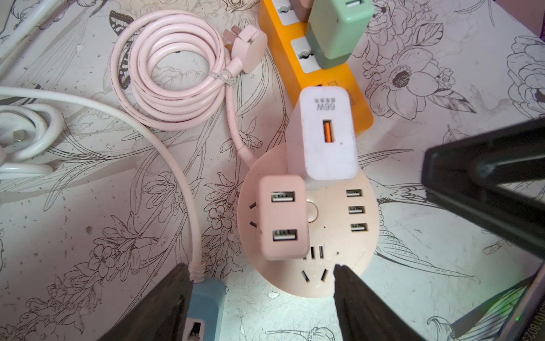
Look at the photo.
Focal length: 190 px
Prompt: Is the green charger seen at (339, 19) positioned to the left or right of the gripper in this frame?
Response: right

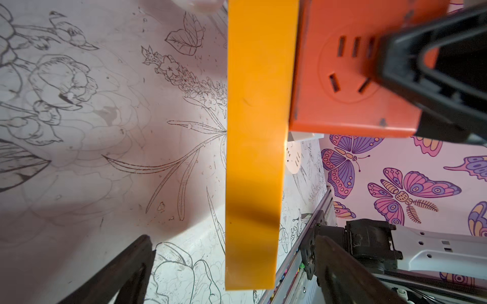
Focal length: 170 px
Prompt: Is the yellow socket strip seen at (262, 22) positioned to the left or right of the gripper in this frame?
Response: right

